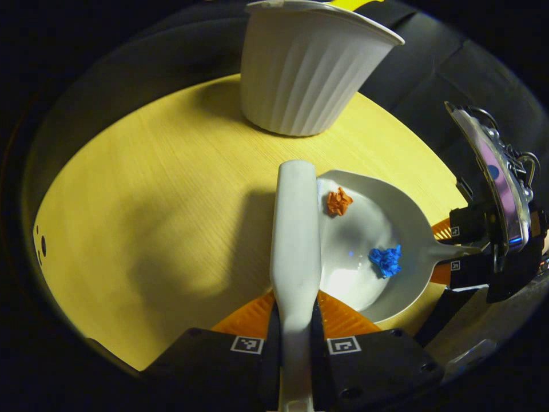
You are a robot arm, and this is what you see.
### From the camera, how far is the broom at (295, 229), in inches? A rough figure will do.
5 in

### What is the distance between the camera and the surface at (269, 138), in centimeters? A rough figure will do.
27 cm

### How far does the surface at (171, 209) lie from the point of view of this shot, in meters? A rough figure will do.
0.21 m

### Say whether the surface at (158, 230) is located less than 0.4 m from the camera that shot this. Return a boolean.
True

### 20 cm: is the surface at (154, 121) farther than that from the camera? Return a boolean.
True

